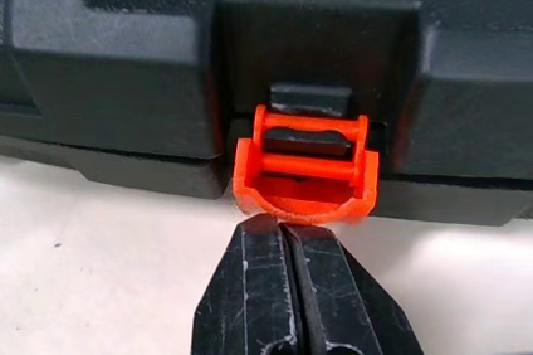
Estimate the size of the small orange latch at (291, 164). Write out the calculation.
Physical span ≈ 3.0 cm
Edge pixels: (234, 159), (379, 174)
Span in pixels = √((379 - 234)² + (174 - 159)²) = 146 px
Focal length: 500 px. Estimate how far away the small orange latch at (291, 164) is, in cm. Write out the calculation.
Depth = focal length × physical span / span in pixels = 500 × 3.0 / 146 = 10.3 cm
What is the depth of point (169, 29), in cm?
8.3
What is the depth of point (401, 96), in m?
0.09
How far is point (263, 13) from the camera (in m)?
0.08
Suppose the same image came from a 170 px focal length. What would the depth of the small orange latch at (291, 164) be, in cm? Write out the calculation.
Depth = focal length × physical span / span in pixels = 170 × 3.0 / 146 = 3.5 cm
